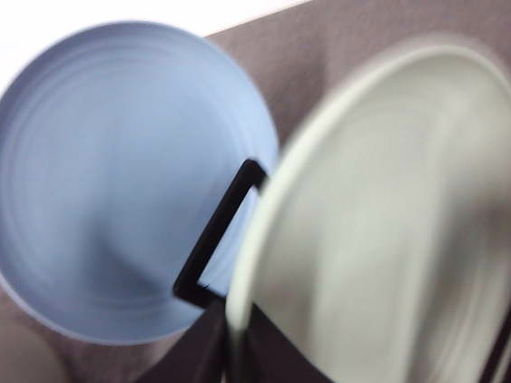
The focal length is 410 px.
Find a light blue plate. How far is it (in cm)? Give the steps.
Position in the image: (113, 145)
Endpoints: (41, 321), (185, 32)
Size in pixels = √((185 − 41)² + (321 − 32)²) = 323 px
True size ≈ 19.0 cm
Distance from the camera = focal length × true size ÷ size in pixels = 410 × 19.0 ÷ 323 = 24.1 cm
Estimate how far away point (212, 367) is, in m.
0.097
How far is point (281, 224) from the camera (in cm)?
13.0
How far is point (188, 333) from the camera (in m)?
0.102
